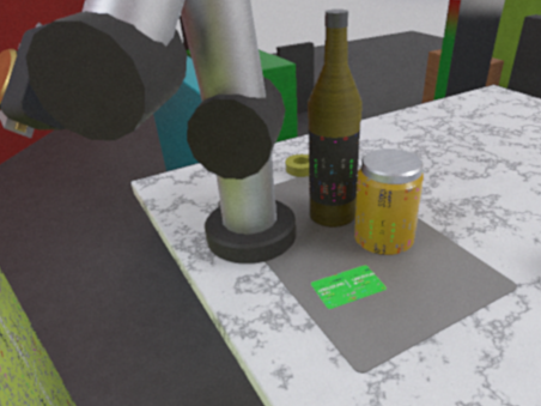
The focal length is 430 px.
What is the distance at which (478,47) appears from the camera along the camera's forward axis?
203.6cm

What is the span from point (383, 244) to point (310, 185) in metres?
0.15

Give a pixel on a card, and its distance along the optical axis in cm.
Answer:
[347, 286], 55.4 cm

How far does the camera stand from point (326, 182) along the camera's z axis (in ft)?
2.08

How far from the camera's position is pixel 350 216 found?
67.2cm

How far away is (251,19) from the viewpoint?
49.8cm

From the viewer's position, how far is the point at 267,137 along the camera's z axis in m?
0.51

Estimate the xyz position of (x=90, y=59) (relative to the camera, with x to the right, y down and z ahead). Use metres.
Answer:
(-0.147, -0.118, 0.381)

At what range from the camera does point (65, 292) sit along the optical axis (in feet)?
6.19

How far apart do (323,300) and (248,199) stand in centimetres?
16.6

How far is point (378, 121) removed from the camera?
1.05 metres

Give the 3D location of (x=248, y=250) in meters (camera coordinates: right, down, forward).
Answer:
(-0.029, 0.066, 0.592)

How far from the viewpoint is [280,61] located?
2196mm

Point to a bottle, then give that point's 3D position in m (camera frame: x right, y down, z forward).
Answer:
[334,131], at (0.088, -0.097, 0.591)

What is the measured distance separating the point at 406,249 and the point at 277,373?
10.40 inches
